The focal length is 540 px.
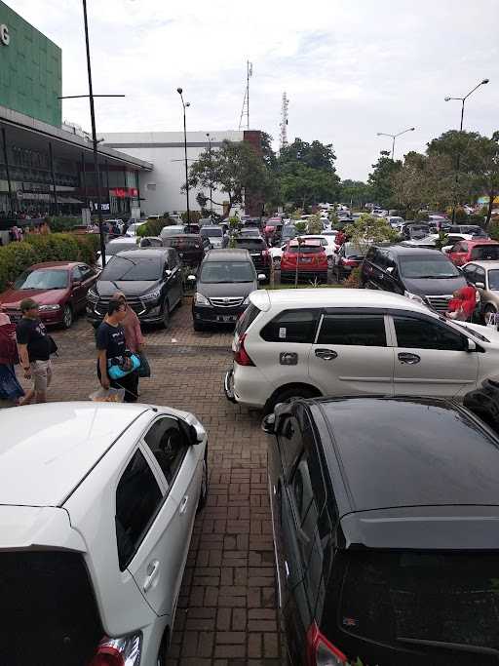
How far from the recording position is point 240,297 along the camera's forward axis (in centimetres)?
1170

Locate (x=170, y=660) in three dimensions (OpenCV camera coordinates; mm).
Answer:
(-511, 2105, 3439)

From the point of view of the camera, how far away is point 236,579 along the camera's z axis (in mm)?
4188

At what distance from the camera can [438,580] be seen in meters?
2.29

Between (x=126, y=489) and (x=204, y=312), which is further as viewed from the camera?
(x=204, y=312)

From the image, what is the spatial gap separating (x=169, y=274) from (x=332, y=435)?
1035 cm

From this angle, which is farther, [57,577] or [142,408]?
[142,408]

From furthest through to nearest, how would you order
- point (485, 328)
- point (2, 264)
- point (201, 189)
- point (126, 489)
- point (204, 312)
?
1. point (201, 189)
2. point (2, 264)
3. point (204, 312)
4. point (485, 328)
5. point (126, 489)

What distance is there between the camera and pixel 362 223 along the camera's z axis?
17.6m

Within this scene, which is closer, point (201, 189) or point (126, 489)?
point (126, 489)

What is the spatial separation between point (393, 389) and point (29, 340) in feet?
15.5

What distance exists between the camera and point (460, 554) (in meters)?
2.29

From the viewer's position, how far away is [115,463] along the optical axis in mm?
2938

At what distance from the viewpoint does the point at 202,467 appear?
15.9 feet

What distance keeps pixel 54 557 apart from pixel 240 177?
46461mm

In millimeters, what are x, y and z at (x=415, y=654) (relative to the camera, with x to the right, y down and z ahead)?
(686, 1328, 2209)

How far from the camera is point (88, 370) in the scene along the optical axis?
965 cm

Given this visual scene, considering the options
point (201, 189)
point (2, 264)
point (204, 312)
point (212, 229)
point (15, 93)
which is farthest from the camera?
point (201, 189)

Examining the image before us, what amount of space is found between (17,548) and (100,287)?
34.2ft

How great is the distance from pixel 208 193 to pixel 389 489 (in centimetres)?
5983

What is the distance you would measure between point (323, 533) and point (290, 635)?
58 centimetres

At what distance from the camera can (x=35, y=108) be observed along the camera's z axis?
4097 cm

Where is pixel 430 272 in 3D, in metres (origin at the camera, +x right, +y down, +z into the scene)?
(4.38, -1.46, 12.95)
